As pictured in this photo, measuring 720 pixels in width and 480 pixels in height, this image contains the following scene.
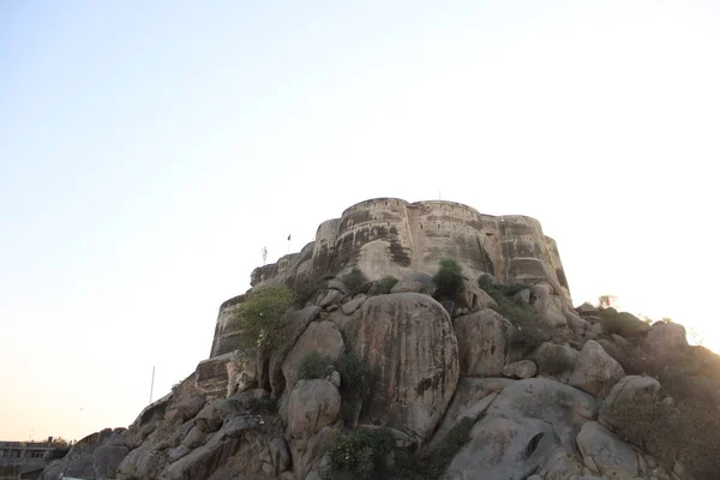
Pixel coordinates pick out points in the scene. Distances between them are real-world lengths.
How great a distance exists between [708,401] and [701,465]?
419 cm

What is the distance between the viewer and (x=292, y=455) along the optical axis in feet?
89.1

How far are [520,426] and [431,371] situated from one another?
4909 mm

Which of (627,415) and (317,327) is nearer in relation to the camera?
(627,415)

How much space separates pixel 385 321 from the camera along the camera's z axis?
30.2 metres

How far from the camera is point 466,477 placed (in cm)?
2416

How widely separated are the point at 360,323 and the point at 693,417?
1479 cm

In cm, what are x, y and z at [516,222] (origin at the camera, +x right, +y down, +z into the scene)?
(1164, -129, 4628)

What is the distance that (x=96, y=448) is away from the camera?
45500 millimetres

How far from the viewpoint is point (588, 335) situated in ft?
111

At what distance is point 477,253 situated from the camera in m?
41.6

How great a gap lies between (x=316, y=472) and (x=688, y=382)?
53.6ft

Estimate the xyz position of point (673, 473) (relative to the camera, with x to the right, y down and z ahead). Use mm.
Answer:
(11614, 8638, 23047)

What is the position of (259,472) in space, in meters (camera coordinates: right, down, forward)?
(-4.37, 10.12, 27.14)

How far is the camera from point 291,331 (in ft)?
106

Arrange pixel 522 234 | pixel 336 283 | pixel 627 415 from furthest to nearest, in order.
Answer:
pixel 522 234
pixel 336 283
pixel 627 415

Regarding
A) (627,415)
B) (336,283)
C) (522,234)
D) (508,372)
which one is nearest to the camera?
(627,415)

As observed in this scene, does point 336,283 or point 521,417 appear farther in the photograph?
point 336,283

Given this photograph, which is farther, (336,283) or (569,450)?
(336,283)

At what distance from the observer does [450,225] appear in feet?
138

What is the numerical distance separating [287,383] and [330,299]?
575 cm

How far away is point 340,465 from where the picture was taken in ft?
79.5

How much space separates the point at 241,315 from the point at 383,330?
8.21 metres
